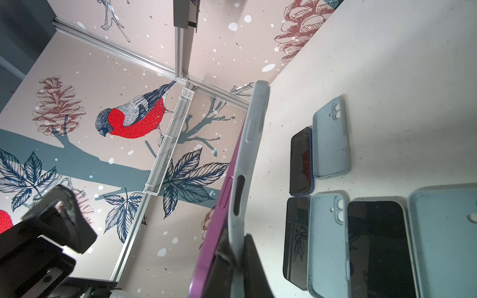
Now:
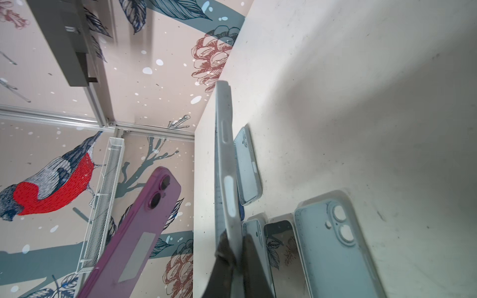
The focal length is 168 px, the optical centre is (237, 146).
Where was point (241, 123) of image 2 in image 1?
[333, 94]
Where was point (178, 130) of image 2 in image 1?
[239, 96]
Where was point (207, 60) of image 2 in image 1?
[298, 23]
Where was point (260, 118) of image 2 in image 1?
[367, 89]
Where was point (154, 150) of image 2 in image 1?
[214, 111]
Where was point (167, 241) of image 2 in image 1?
[210, 195]
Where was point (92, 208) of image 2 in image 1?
[158, 145]
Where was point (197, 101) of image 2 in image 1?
[268, 70]
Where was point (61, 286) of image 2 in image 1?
[129, 198]
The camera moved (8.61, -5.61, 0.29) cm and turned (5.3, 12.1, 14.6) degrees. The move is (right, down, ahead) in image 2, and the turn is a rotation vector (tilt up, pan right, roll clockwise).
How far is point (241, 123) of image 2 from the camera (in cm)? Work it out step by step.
In image 1: (333, 94)
Lens distortion: small
Corrected for the turn = (333, 94) rotated by (-5.3, -12.1, -14.6) degrees = (277, 98)
Parallax in x = 277 - 241 = 36 px
Pixels from centre = 277 - 237 = 40 px
Depth = (focal length * move right - pixels from centre * move ahead) / parallax = (168 * 8.61 - 40 * 0.29) / 36 = (1446.48 - 11.6) / 36 = 1434.88 / 36 = 39.9 cm
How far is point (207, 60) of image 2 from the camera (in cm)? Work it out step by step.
In image 1: (298, 23)
Lens distortion: small, but non-square pixels can throw off triangulation
Estimated depth ≈ 56.9 cm
